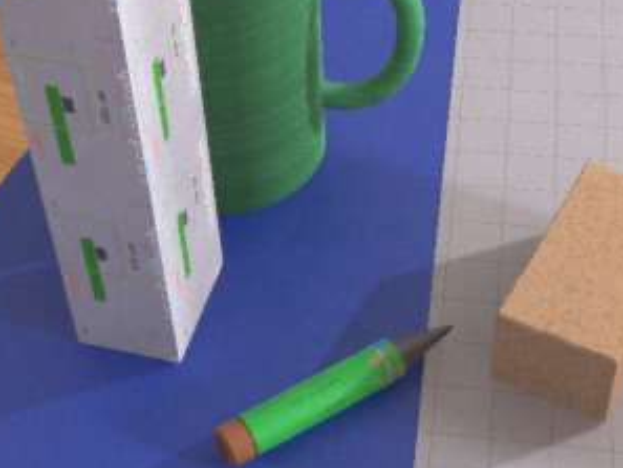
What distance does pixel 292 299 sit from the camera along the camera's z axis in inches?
18.08

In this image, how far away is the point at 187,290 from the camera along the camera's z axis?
0.435 metres

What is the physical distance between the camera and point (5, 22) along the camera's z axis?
347 millimetres

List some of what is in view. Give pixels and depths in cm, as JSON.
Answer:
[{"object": "box", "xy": [592, 290], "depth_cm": 41.5}, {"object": "marker", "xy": [321, 395], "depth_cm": 41.6}]

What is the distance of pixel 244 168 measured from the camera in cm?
47.2

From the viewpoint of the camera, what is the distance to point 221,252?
0.467 m

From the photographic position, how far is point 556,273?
420 millimetres

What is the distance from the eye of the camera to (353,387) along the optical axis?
419 millimetres

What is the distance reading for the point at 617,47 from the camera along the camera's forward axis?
21.40 inches
